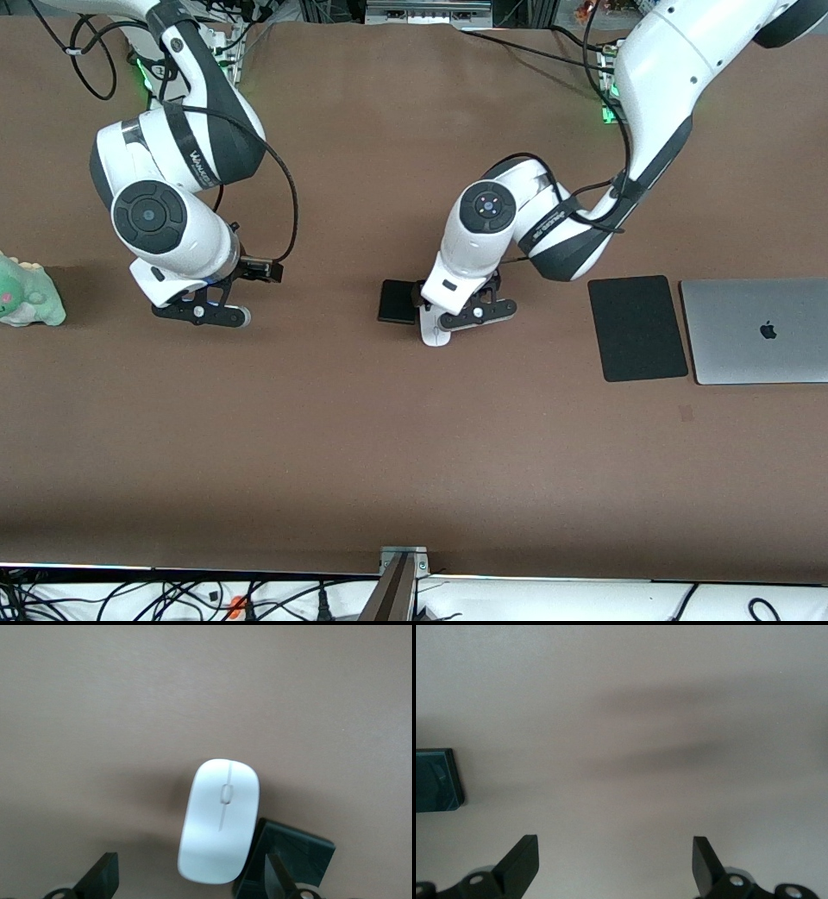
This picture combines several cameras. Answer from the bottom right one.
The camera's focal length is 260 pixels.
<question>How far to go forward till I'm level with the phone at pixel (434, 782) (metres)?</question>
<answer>0.168 metres</answer>
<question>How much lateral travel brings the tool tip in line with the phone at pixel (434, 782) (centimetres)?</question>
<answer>24.1 centimetres left</answer>
